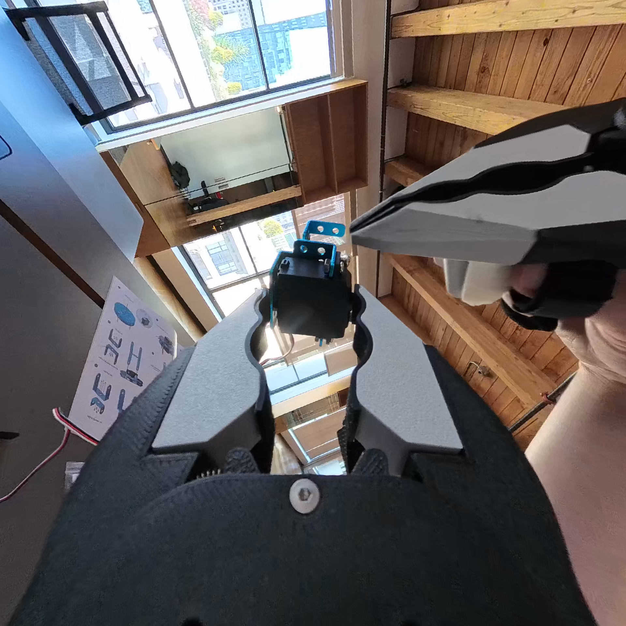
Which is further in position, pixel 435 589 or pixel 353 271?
pixel 353 271

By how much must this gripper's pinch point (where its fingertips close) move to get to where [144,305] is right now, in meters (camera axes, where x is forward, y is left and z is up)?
(0.371, 0.334, 0.002)

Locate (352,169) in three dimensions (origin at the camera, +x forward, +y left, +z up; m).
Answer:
(3.233, -0.488, 1.764)

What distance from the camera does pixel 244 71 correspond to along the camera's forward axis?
2589 mm

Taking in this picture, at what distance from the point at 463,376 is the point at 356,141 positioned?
341.8 centimetres

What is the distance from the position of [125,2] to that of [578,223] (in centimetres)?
356.8

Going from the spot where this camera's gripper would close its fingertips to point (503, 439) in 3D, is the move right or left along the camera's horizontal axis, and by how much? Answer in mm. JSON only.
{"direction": "right", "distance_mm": 47}

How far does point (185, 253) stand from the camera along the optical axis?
3607 millimetres

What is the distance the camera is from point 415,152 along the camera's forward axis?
3.14 metres

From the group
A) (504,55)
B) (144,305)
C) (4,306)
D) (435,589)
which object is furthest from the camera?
(504,55)

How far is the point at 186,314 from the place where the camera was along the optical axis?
12.708 feet

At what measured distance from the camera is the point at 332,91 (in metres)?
2.41

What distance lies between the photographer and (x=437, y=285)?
3.45 m

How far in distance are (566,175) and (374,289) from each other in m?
4.64

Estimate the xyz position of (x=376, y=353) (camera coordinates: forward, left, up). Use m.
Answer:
(0.089, -0.022, -0.014)

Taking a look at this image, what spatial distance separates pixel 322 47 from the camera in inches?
103.32

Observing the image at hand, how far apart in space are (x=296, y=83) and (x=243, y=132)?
94.5 cm

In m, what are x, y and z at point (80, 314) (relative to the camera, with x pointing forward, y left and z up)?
(0.357, 0.316, -0.002)

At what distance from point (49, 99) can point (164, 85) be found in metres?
1.78

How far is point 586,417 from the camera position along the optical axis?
169 millimetres

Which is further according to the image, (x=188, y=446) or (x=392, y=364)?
(x=392, y=364)

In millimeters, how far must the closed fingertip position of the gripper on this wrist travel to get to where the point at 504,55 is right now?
2926

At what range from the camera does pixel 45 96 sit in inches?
45.83

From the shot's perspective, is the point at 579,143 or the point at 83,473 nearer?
the point at 83,473

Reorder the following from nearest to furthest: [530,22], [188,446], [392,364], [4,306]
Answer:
[188,446]
[392,364]
[4,306]
[530,22]

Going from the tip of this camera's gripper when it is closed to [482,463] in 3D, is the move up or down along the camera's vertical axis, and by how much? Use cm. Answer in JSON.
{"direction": "down", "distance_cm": 4.8}

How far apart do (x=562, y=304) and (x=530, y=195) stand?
0.05 m
